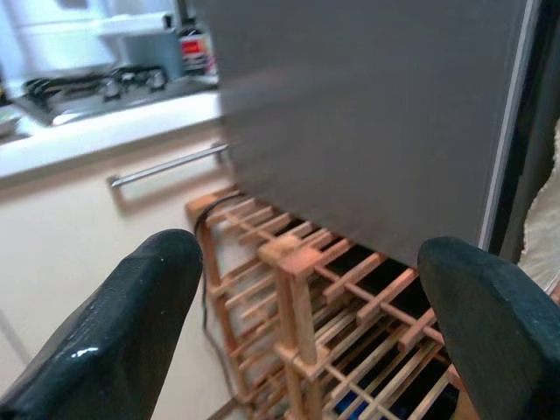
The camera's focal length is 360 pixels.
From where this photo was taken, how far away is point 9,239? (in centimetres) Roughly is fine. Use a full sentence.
Point 9,239 has a depth from the camera of 45 cm.
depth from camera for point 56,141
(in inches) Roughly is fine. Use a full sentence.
In camera coordinates, point 56,141 has a depth of 17 in.
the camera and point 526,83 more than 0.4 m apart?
Nope
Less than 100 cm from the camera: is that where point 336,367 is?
Yep
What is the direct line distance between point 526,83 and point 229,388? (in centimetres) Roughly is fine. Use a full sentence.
Point 526,83 and point 229,388 sit about 85 cm from each other.
